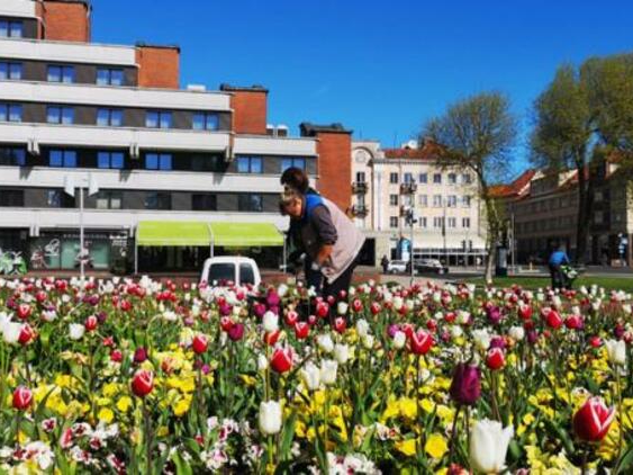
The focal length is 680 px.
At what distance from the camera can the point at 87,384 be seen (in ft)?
10.2

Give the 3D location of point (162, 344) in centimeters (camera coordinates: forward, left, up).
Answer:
(518, 118, -82)

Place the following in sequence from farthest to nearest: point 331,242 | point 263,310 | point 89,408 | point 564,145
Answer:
point 564,145
point 331,242
point 263,310
point 89,408

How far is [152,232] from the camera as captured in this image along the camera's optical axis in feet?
134

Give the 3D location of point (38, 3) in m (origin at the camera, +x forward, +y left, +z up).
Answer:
(45.19, 18.57, 15.60)

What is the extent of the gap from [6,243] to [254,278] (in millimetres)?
33941

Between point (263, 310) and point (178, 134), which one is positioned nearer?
point (263, 310)

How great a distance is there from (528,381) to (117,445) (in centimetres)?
203

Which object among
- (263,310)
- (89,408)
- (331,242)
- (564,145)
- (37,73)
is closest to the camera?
(89,408)

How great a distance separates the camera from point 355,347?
13.7 feet

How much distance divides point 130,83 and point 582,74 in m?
28.4

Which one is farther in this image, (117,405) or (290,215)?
(290,215)

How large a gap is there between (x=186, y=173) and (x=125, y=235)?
229 inches

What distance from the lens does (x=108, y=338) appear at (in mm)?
4750

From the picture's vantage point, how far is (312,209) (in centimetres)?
618

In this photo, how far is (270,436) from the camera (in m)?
2.17

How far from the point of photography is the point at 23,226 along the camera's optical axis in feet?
139

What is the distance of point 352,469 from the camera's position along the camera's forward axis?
1996 mm

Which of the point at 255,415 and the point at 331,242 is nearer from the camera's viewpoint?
the point at 255,415

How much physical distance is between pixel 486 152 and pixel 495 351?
116 ft

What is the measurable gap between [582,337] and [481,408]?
305 centimetres

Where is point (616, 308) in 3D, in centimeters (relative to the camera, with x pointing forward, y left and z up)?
(763, -333, -79)

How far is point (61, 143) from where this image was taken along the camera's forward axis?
43364mm
